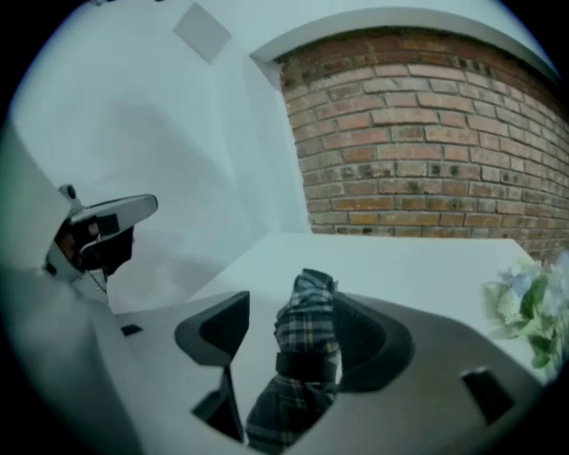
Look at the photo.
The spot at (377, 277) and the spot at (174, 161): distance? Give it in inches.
22.3 in
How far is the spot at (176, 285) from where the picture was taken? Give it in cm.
32.0 cm
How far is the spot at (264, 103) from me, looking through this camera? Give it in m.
0.377 m
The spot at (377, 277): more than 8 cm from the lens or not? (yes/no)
Yes
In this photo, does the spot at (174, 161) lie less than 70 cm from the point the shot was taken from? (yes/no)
Yes
